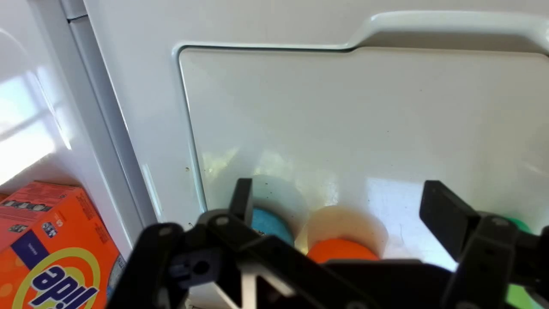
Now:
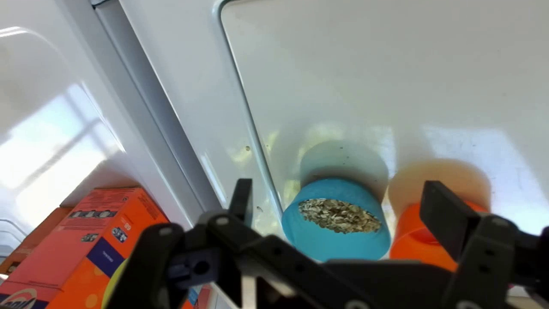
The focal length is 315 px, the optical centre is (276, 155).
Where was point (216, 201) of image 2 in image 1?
[152, 212]
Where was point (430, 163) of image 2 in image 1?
[336, 208]
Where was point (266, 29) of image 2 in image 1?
[215, 76]
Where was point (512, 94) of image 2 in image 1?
[397, 166]
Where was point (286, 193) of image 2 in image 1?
hidden
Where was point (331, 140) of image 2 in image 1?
[259, 176]
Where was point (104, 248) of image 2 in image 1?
[30, 241]
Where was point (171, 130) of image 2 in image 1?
[121, 139]
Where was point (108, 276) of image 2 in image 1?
[28, 268]
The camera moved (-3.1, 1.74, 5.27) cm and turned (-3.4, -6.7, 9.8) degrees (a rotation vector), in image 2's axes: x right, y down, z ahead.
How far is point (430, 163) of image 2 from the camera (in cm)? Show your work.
In image 1: (336, 208)
Lens distortion: small
With the camera's turn undone = (336, 208) rotated by (3.4, 6.7, -9.8) degrees = (381, 176)
Shift in x = 381 - 430 = -49 px
Pixels from centre = 381 - 276 = 105 px
Depth = (focal length × move right - pixels from centre × move ahead) / shift = (315 × (-3.1) - 105 × 5.27) / (-49) = (-976.5 - 553.35) / (-49) = -1529.85 / (-49) = 31.2 cm
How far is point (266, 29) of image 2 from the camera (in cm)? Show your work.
In image 1: (215, 76)
Lens distortion: small
With the camera's turn undone = (215, 76) rotated by (3.4, 6.7, -9.8) degrees = (238, 66)
Shift in y = 66 - 29 = 37 px
Pixels from centre = 66 - 155 = -89 px
Depth = (focal length × move down - pixels from centre × move ahead) / shift = (315 × 1.74 - (-89) × 5.27) / 37 = (548.1 - (-469.03)) / 37 = 1017.13 / 37 = 27.5 cm
